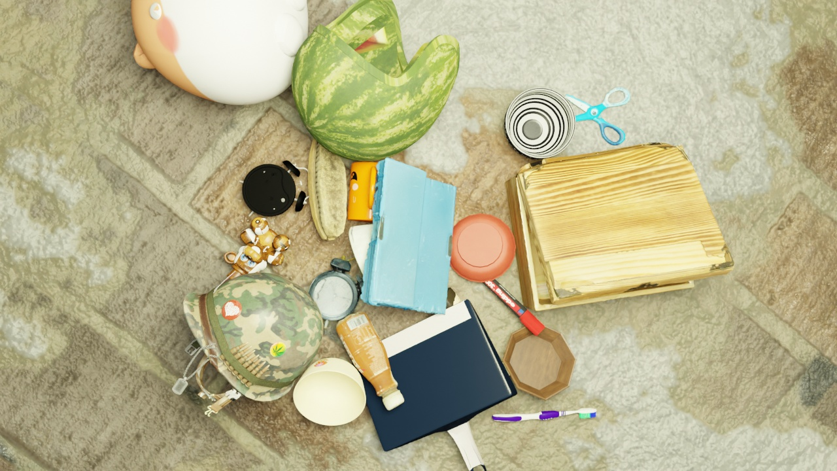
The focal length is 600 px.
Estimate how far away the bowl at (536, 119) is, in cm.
104.4
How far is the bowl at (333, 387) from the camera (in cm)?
100.8
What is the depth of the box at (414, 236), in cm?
97.5
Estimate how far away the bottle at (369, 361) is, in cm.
100.0
